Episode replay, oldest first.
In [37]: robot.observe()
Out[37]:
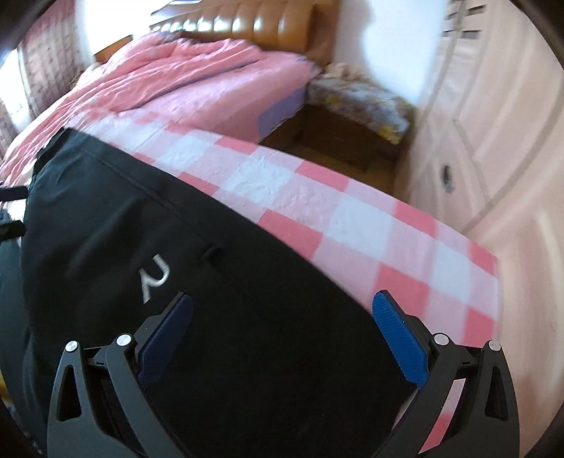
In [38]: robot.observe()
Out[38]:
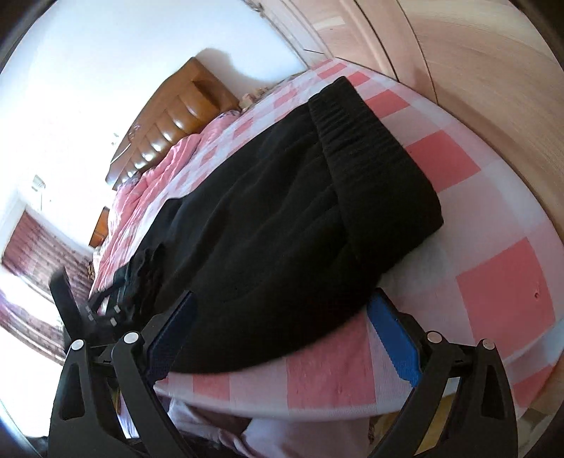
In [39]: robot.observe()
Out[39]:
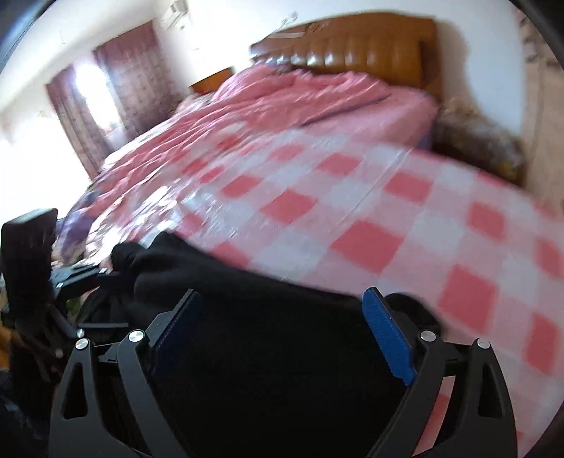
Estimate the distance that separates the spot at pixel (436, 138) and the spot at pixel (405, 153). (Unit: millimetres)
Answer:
991 mm.
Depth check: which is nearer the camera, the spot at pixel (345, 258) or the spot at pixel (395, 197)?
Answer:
The spot at pixel (345, 258).
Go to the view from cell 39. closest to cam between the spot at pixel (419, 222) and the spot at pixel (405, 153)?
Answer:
The spot at pixel (419, 222).
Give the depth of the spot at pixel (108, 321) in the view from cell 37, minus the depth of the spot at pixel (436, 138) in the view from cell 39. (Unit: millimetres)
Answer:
-783 mm.
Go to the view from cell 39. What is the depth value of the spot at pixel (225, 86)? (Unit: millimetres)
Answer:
1398 mm.
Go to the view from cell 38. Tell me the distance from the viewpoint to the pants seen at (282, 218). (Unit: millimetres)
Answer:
169 mm.
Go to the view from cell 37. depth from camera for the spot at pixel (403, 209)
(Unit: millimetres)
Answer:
211 mm.
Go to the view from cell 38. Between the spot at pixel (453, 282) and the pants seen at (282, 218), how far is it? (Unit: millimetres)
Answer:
128 mm.
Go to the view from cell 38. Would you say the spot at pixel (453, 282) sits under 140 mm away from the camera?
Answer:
Yes.
